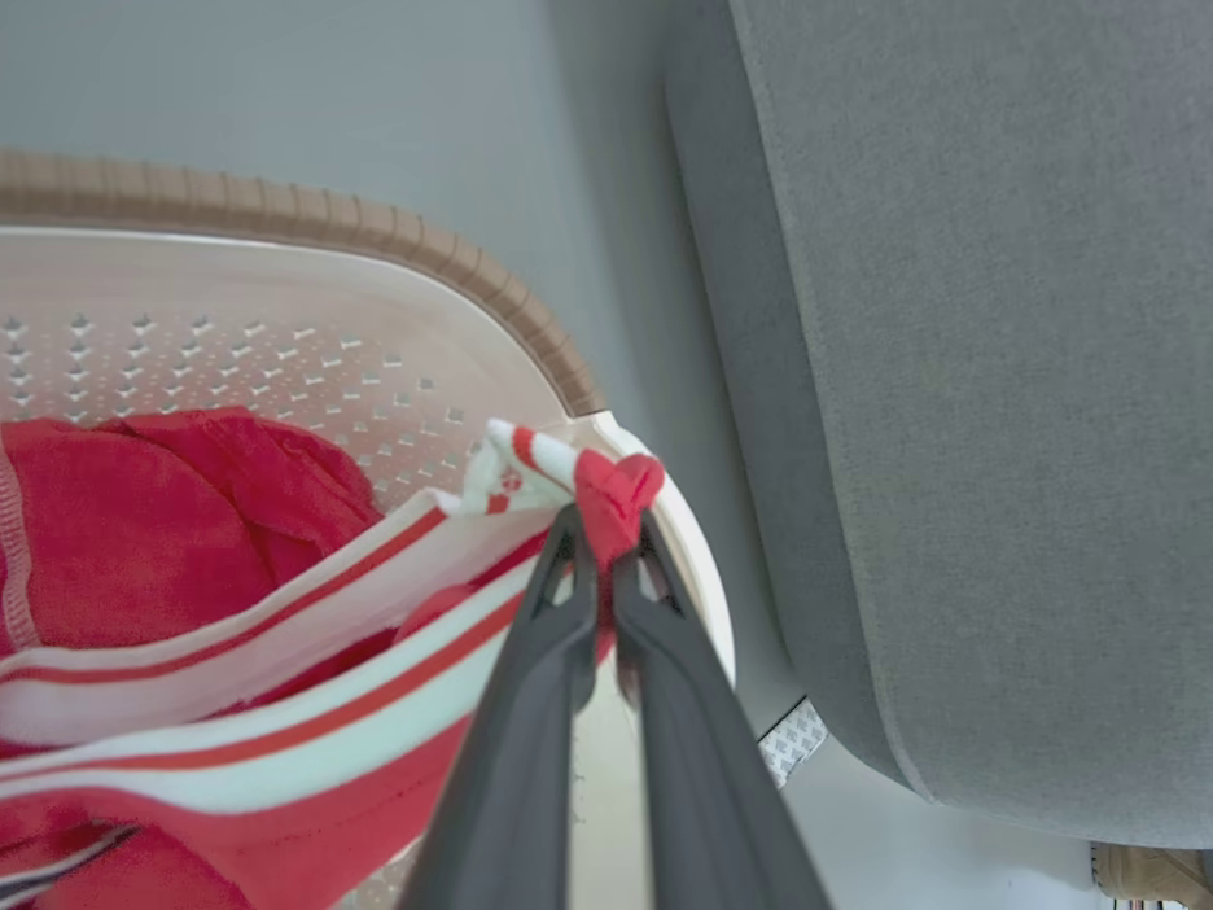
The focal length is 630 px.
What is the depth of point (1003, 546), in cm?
29.1
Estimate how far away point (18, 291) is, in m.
0.123
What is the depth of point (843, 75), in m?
0.296
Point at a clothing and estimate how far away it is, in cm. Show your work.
Position in the image: (148, 536)
Opposite edges: (45, 420), (78, 647)
Size in the image = sqrt((78 - 45)^2 + (647 - 420)^2) = 229 px
True size ≈ 6.9 cm
Depth = focal length * true size / size in the image = 630 * 6.9 / 229 = 19.0 cm
